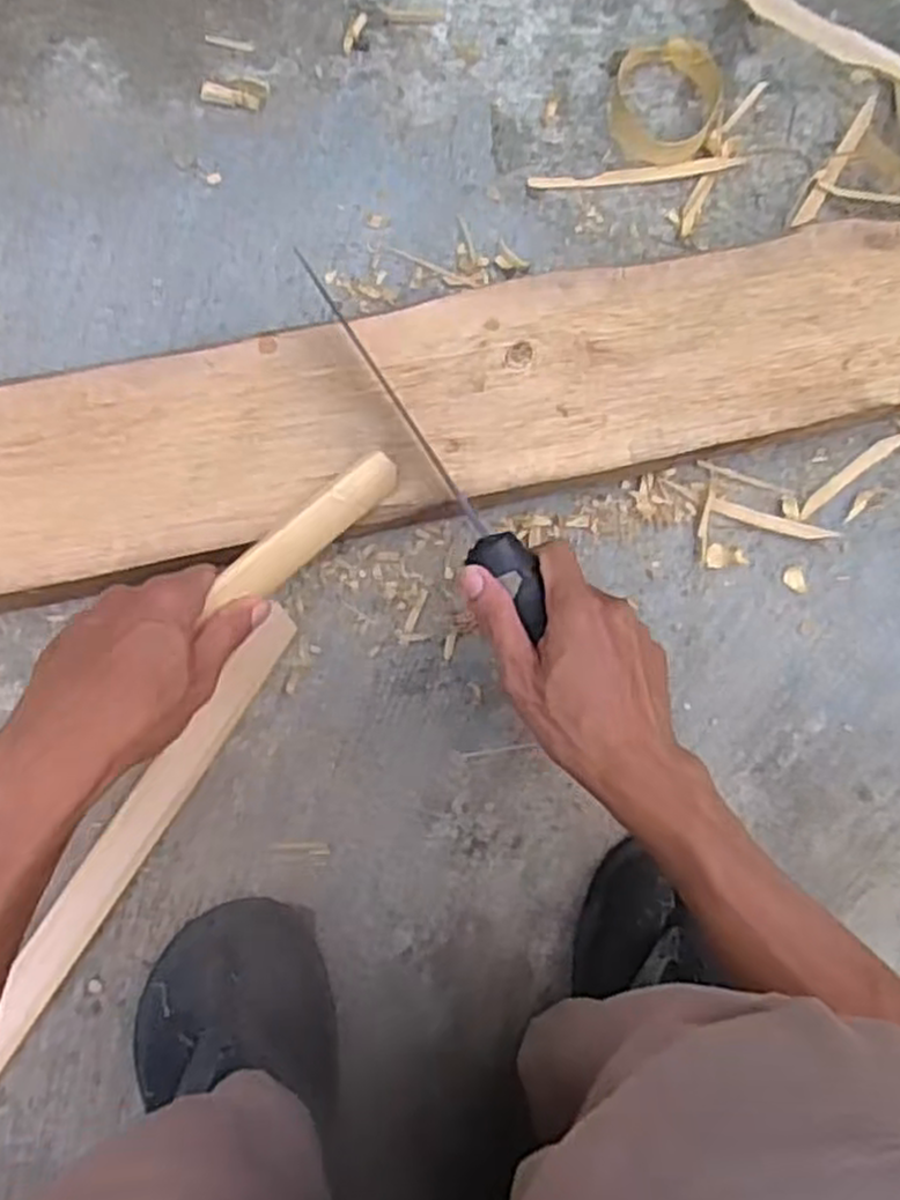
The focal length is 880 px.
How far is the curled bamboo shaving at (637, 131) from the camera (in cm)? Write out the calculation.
Opposite edges: (667, 40), (667, 165)
Actual size ≈ 8.2 cm
Size in pixels = 165 − 40 = 125 px
Depth = focal length × actual size / size in pixels = 880 × 8.2 / 125 = 57.7 cm
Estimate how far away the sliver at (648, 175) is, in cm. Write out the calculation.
Opposite edges: (528, 187), (746, 162)
Actual size ≈ 14.5 cm
Size in pixels = √((746 − 528)² + (187 − 162)²) = 219 px
Depth = focal length × actual size / size in pixels = 880 × 14.5 / 219 = 58.3 cm
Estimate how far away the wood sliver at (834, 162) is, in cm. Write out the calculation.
Opposite edges: (876, 92), (797, 227)
Actual size ≈ 10.5 cm
Size in pixels = √((876 − 797)² + (227 − 92)²) = 156 px
Depth = focal length × actual size / size in pixels = 880 × 10.5 / 156 = 59.2 cm
